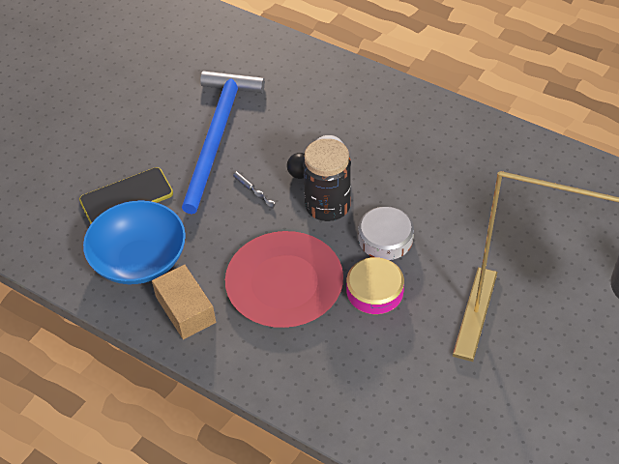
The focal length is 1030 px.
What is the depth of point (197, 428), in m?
2.29
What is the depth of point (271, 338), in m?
1.50
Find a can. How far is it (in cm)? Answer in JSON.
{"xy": [386, 233], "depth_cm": 156.7}
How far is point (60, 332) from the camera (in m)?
2.46
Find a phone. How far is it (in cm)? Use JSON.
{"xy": [127, 191], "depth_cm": 167.0}
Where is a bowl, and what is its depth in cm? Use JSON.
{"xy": [134, 242], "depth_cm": 161.0}
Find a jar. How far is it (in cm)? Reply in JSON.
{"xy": [327, 180], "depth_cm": 154.6}
